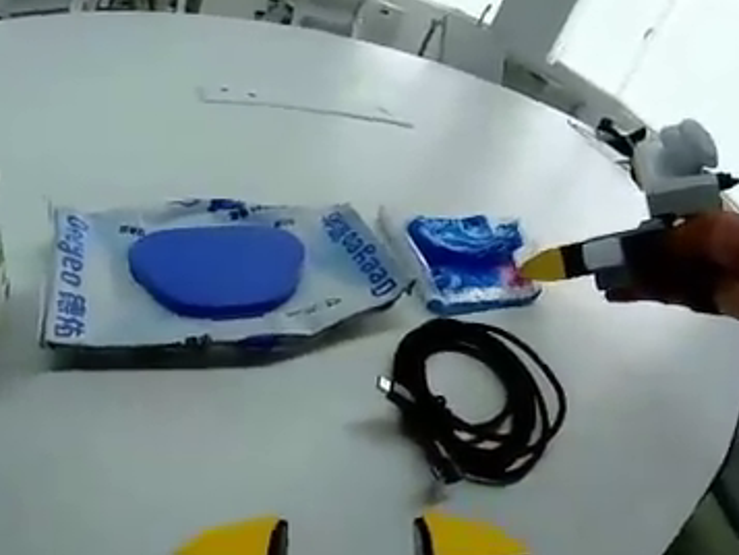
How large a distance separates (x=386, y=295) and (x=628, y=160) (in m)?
1.56

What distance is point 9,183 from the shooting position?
0.811 ft

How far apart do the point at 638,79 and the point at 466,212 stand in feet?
8.47

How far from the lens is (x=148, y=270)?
22.1 cm

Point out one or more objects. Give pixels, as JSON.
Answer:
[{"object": "cable", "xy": [475, 415]}]

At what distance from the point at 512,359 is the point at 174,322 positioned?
0.691ft

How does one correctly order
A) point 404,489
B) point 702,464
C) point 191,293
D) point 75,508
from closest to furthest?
point 75,508
point 404,489
point 191,293
point 702,464

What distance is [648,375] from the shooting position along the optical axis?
35.5cm

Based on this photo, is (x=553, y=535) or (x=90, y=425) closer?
(x=90, y=425)

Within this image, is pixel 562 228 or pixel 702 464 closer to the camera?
pixel 702 464

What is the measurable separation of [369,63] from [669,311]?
0.72 meters

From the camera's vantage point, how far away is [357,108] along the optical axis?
57.3cm

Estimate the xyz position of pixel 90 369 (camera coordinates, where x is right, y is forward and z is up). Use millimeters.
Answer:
(-136, 178, -41)

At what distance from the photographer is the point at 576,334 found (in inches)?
13.93

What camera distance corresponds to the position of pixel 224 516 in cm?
15.4

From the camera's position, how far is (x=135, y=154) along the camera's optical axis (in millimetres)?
324

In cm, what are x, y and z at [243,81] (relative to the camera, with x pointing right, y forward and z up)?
(-16.3, 52.4, 26.4)

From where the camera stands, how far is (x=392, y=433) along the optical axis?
0.22 metres
